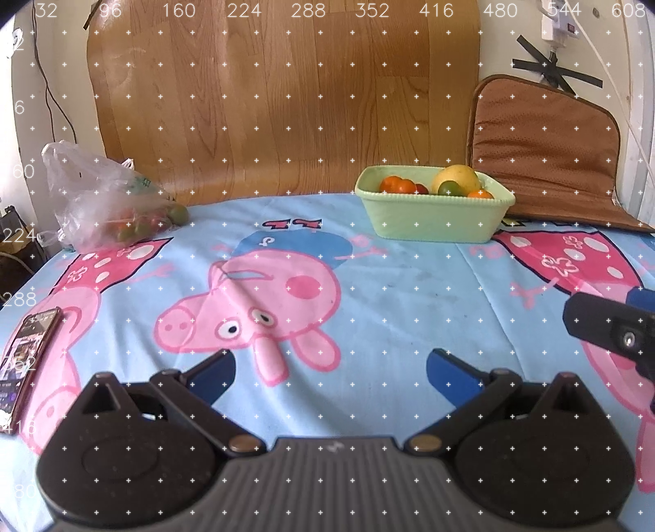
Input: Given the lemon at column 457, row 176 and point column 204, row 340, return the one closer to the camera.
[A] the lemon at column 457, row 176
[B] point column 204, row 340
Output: [B]
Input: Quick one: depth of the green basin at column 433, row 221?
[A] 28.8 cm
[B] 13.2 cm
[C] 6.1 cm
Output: [A]
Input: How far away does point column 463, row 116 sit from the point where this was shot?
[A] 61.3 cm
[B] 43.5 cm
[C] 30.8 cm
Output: [B]
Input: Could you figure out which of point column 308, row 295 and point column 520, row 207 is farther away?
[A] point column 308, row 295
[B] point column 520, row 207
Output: [B]
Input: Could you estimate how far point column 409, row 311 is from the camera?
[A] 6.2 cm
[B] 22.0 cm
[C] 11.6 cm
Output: [B]
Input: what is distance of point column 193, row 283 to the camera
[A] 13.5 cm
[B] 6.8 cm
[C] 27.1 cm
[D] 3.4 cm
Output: [C]
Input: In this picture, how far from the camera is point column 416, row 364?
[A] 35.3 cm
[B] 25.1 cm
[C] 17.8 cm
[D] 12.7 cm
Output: [C]
